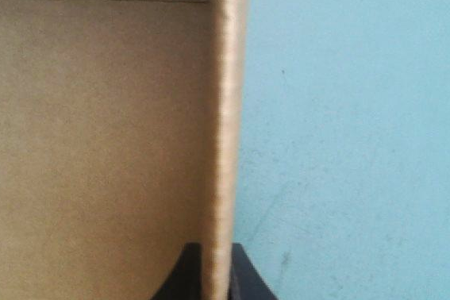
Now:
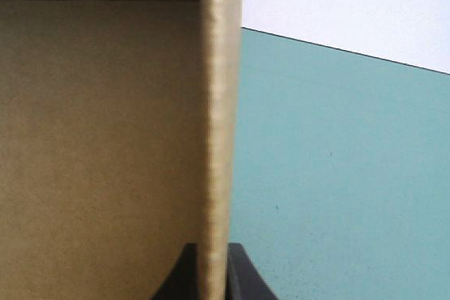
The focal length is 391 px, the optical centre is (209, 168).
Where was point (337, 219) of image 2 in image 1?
[360, 85]
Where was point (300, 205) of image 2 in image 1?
[312, 66]
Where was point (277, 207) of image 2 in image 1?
[281, 68]
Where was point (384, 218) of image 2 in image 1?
[421, 84]
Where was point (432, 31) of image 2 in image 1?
out of view
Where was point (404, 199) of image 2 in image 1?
out of view
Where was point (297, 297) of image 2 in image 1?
[299, 183]
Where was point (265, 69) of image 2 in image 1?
out of view
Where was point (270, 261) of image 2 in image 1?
[267, 139]
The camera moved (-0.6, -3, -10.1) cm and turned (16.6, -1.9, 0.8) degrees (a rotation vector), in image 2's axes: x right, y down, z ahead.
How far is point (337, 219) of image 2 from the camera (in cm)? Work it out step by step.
In image 1: (360, 85)
Lens distortion: small
With the camera's turn undone = (360, 85) rotated by (-16.6, 1.9, -0.8) degrees = (372, 197)
Disparity in x = 372 - 337 = 35 px
Pixels from centre = 372 - 209 = 163 px
Depth = (focal length × move right - pixels from centre × move ahead) / disparity = (391 × (-0.6) - 163 × (-10.1)) / 35 = (-234.6 - (-1646.3)) / 35 = 1411.7 / 35 = 40.3 cm
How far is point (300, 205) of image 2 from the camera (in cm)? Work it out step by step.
In image 1: (312, 66)
Lens distortion: small
With the camera's turn undone = (312, 66) rotated by (-16.6, 1.9, -0.8) degrees = (322, 180)
Disparity in y = 180 - 205 = -25 px
Pixels from centre = 180 - 168 = 12 px
Depth = (focal length × move down - pixels from centre × move ahead) / disparity = (391 × (-3) - 12 × (-10.1)) / (-25) = (-1173 - (-121.2)) / (-25) = -1051.8 / (-25) = 42.1 cm
